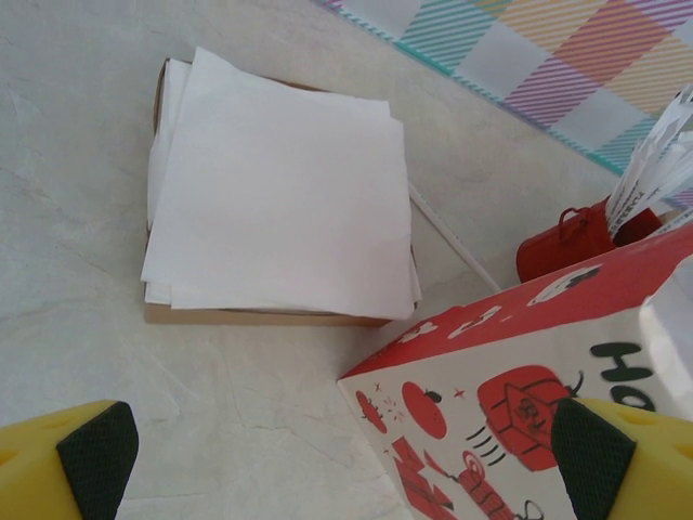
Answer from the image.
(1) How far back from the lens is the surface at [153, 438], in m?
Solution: Approximately 0.295 meters.
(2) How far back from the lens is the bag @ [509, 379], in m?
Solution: Approximately 0.195 meters.
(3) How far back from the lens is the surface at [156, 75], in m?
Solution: Approximately 0.396 meters.
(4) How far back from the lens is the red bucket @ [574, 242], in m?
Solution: Approximately 0.422 meters.
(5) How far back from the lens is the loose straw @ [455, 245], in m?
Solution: Approximately 0.463 meters.
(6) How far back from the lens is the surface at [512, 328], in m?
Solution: Approximately 0.199 meters.
